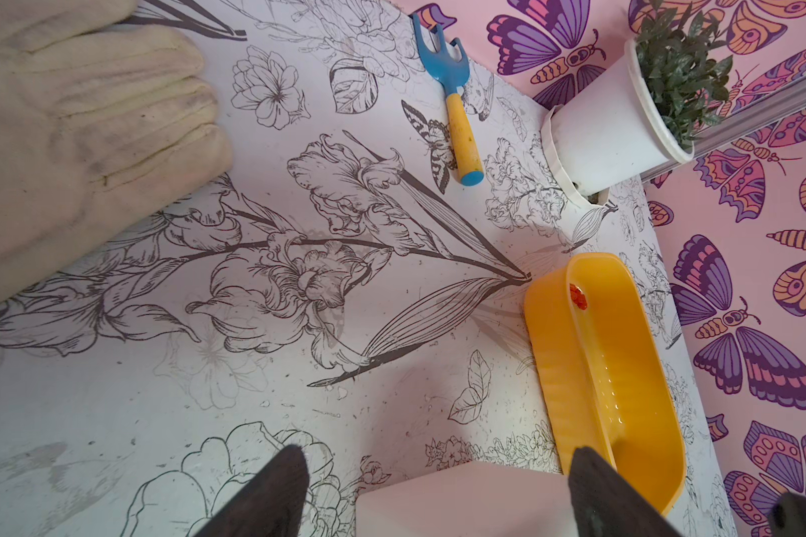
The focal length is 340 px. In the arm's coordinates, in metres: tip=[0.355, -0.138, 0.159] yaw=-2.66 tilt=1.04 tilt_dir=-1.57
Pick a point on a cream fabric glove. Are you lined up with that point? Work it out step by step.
Cream fabric glove: at (101, 139)
Where the gripper would land if lowered straight down: (290, 446)
Offset right in the picture: about -0.123 m
Offset up in the picture: about 0.142 m
Picture right, in the arm's axes = (cos(yaw), sin(yaw)) = (cos(-2.66), sin(-2.66)) = (-0.886, -0.463)
Picture up, in the arm's axes = (-sin(yaw), cos(yaw)) = (0.463, -0.886)
Move = offset right * picture right + offset up * picture up = -0.123 * (-0.886, -0.463) + 0.142 * (0.463, -0.886) = (0.175, -0.069) m
Goal = tip + move = (0.355, -0.138) + (0.175, -0.069) = (0.530, -0.207) m
Length of the move = sqrt(0.175^2 + (-0.069)^2) = 0.188 m
Lined up (within 0.02 m)? 0.188 >= 0.02, so no
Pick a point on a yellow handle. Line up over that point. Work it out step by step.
Yellow handle: at (462, 135)
Where the gripper would land if lowered straight down: (290, 446)
Offset right in the picture: about 0.124 m
Offset up in the picture: about 0.278 m
Picture right, in the arm's axes = (cos(yaw), sin(yaw)) = (cos(-2.66), sin(-2.66)) = (-0.886, -0.463)
Picture up, in the arm's axes = (-sin(yaw), cos(yaw)) = (0.463, -0.886)
Move = offset right * picture right + offset up * picture up = 0.124 * (-0.886, -0.463) + 0.278 * (0.463, -0.886) = (0.019, -0.304) m
Goal = tip + move = (0.355, -0.138) + (0.019, -0.304) = (0.374, -0.442) m
Length of the move = sqrt(0.019^2 + (-0.304)^2) = 0.305 m
Lined up to begin with (within 0.02 m)? 0.305 >= 0.02, so no
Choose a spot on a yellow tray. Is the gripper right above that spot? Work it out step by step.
Yellow tray: at (639, 444)
Where the gripper would land if lowered straight down: (290, 446)
Offset right in the picture: about 0.402 m
Offset up in the picture: about -0.012 m
Picture right, in the arm's axes = (cos(yaw), sin(yaw)) = (cos(-2.66), sin(-2.66)) = (-0.886, -0.463)
Picture up, in the arm's axes = (-sin(yaw), cos(yaw)) = (0.463, -0.886)
Move = offset right * picture right + offset up * picture up = 0.402 * (-0.886, -0.463) + (-0.012) * (0.463, -0.886) = (-0.362, -0.175) m
Goal = tip + move = (0.355, -0.138) + (-0.362, -0.175) = (-0.007, -0.313) m
Length of the move = sqrt((-0.362)^2 + (-0.175)^2) = 0.402 m
Lined up (within 0.02 m)? 0.402 >= 0.02, so no
